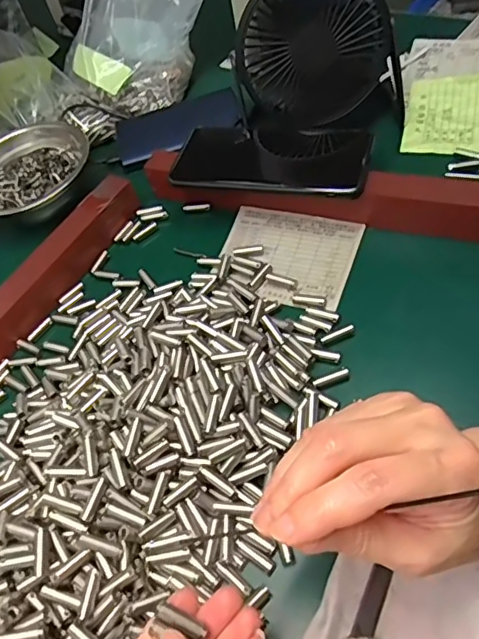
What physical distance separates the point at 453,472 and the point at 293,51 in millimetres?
430

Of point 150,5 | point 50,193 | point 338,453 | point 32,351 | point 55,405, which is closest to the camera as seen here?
point 338,453

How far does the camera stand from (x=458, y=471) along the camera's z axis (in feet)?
0.666

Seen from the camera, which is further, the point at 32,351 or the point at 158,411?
the point at 32,351

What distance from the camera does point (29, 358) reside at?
0.434 metres

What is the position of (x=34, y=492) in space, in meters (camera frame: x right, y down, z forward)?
(-0.129, 0.109, 0.346)

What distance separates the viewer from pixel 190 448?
34.1cm

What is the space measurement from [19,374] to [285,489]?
0.284 meters

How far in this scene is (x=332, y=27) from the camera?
45.4 cm

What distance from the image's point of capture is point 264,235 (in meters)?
0.466

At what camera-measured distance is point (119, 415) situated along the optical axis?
35.0 cm

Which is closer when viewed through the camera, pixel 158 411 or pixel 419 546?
pixel 419 546

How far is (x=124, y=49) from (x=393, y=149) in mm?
314

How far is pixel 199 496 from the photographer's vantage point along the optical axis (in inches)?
13.01

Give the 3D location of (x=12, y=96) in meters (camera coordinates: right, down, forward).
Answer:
(-0.235, -0.231, 0.558)

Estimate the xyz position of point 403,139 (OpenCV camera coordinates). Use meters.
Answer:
(0.147, -0.162, 0.501)

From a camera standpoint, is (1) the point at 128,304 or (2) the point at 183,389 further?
(1) the point at 128,304

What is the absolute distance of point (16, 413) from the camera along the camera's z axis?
1.291 feet

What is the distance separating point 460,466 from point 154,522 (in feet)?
0.604

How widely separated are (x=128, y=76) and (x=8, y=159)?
153mm

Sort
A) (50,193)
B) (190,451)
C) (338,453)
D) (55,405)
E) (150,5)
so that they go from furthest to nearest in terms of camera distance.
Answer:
(150,5)
(50,193)
(55,405)
(190,451)
(338,453)

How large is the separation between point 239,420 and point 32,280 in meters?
0.219

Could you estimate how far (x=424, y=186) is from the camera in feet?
1.345
